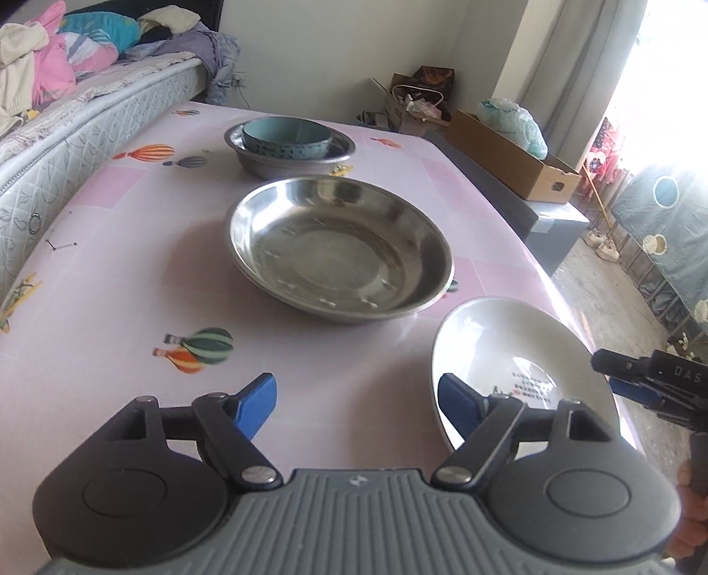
> Estimate depth: the shallow steel dish at [339, 248]. If something is missing from the image, reply "unknown".
31 cm
> Locate a white plate and estimate the distance from the camera (centimeters). If something is missing from the image, reply "unknown".
[509, 350], 26 cm
> How far does the table at [133, 274] lie from the point of view of this shot? If something is missing from the image, reply "unknown".
23 cm
> Pixel [237, 296] is how far from the camera?
25 cm
> From this vantage point, how far off is pixel [462, 80]?
139 cm
